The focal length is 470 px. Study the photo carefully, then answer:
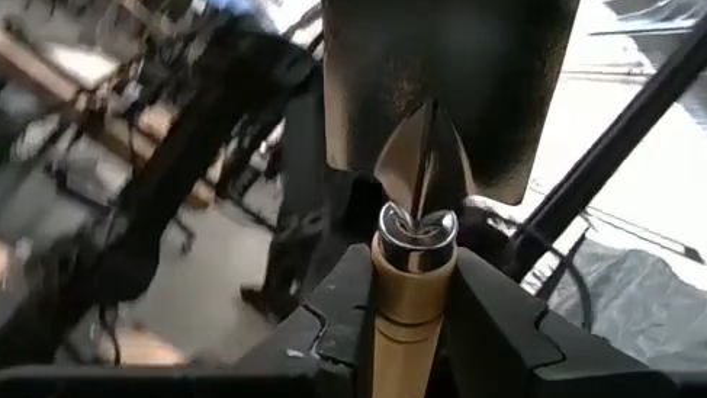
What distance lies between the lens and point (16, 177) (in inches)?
80.59

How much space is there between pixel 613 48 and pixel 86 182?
301.2 centimetres

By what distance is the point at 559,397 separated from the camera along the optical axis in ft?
0.157

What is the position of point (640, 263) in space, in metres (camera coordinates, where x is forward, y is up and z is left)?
(2.093, -0.293, -1.302)

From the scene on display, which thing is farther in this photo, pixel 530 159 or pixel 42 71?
pixel 42 71

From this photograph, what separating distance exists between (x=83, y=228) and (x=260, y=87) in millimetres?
221

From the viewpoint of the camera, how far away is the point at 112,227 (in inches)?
17.71

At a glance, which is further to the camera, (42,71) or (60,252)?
(42,71)

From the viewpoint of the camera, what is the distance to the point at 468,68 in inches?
3.04

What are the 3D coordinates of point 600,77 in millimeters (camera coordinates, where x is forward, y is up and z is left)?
(3074, 808, -1646)

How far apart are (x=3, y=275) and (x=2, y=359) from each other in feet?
0.364

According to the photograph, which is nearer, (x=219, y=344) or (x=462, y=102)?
(x=462, y=102)

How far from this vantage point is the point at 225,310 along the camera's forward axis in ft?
9.178

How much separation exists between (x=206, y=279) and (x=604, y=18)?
2.811 metres

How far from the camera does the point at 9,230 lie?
1799mm

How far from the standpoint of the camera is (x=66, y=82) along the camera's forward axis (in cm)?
127.7

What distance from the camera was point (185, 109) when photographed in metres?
0.458
